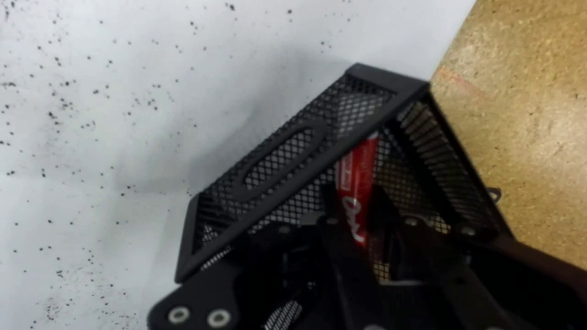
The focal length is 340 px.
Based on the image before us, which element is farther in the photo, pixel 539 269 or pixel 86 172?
pixel 86 172

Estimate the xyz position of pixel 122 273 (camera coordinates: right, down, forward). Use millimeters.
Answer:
(-82, 51, 161)

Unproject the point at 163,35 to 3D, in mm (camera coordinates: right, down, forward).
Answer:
(-50, -50, 128)

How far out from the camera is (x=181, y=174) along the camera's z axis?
0.149 meters

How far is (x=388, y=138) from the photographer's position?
0.158 metres

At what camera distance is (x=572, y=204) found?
209mm

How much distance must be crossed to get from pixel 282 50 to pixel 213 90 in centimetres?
3.3

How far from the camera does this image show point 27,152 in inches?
5.24

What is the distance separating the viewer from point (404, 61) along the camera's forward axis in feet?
0.491

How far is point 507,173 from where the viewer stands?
0.621 ft

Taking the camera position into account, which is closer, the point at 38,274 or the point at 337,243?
the point at 337,243

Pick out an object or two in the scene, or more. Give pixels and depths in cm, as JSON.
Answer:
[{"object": "red marker", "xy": [357, 174], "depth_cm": 14.1}]

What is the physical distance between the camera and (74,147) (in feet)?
0.445

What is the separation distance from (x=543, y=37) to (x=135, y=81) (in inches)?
7.38

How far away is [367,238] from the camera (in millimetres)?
153

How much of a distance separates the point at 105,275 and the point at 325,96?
13.2 cm

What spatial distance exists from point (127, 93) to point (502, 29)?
0.168 meters

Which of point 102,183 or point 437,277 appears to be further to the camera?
point 102,183
